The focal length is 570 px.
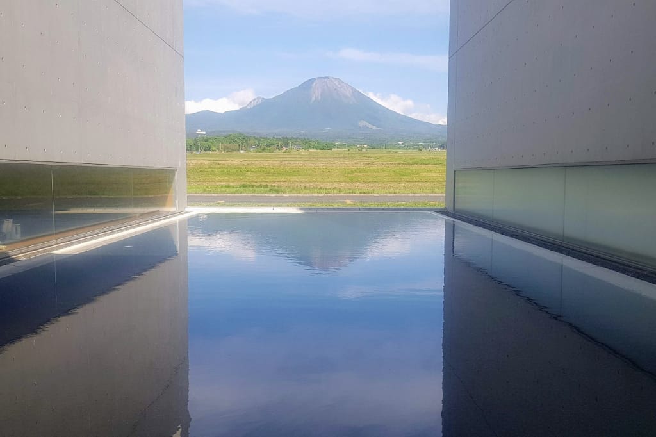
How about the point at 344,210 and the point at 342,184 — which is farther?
the point at 342,184

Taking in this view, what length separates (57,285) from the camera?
6781mm

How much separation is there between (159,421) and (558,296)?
472 cm

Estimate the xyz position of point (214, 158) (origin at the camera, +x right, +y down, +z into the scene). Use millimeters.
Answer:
(-11684, -6154, 58969)

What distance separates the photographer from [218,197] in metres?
25.8

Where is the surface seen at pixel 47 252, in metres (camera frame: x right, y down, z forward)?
(-4.62, 0.56, 9.43)

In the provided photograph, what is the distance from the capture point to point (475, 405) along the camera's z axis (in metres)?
3.44

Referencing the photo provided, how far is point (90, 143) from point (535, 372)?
31.1 ft

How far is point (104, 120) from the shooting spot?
11633 millimetres

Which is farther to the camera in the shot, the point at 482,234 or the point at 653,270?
the point at 482,234

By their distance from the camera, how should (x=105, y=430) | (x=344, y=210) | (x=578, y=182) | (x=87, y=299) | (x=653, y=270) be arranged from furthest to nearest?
1. (x=344, y=210)
2. (x=578, y=182)
3. (x=653, y=270)
4. (x=87, y=299)
5. (x=105, y=430)

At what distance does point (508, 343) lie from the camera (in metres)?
4.67

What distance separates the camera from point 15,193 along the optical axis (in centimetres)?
889

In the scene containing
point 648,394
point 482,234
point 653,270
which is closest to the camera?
point 648,394

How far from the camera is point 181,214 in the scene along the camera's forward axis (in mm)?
17016

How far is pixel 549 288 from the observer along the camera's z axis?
6762 mm

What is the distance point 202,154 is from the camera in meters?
74.1

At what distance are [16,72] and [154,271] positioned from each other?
141 inches

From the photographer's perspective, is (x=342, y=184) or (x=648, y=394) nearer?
(x=648, y=394)

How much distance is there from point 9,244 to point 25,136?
174cm

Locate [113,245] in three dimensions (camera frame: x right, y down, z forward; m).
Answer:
(-3.86, 0.49, 10.34)

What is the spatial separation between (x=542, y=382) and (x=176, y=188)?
15357 millimetres

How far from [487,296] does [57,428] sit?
4.57m
